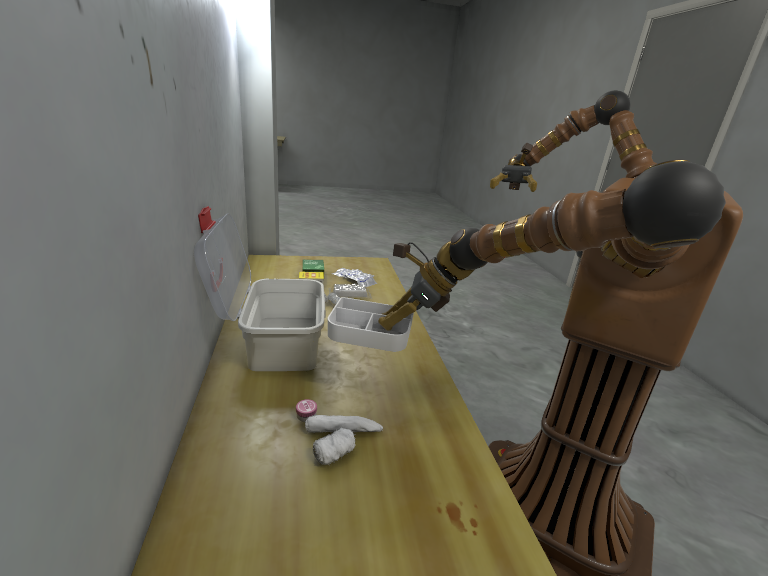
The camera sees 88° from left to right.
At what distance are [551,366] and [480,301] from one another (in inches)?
33.65

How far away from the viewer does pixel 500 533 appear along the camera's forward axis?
1.836ft

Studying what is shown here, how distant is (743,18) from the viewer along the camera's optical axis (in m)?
2.139

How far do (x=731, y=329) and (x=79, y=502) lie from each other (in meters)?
2.843

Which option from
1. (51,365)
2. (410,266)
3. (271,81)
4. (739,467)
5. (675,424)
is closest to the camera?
(51,365)

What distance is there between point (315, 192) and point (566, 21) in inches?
154.45

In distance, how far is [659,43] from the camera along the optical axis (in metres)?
2.645

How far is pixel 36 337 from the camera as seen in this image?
12.02 inches

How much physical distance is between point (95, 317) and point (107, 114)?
0.210 meters

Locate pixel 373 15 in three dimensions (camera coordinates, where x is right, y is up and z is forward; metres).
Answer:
(-0.155, 4.024, 5.875)

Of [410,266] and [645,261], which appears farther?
[410,266]

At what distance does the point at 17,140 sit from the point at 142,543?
491mm

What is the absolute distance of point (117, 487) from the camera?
44.0 centimetres

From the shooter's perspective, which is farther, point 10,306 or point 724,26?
point 724,26

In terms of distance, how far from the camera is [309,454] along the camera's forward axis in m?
0.656

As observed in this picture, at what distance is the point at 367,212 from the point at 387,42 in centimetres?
281.6

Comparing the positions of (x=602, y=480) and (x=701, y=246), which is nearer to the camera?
(x=701, y=246)

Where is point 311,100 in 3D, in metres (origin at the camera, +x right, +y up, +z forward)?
(-1.129, 2.920, 6.197)

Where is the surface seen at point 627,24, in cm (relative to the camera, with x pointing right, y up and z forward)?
(177.6, 192.1, 290.2)

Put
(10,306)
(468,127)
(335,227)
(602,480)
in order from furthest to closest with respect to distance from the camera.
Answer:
(468,127) > (335,227) > (602,480) > (10,306)

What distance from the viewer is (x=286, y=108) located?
6.182 metres

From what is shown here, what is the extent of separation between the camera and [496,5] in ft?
16.062

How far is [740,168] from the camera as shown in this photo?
2.143 m
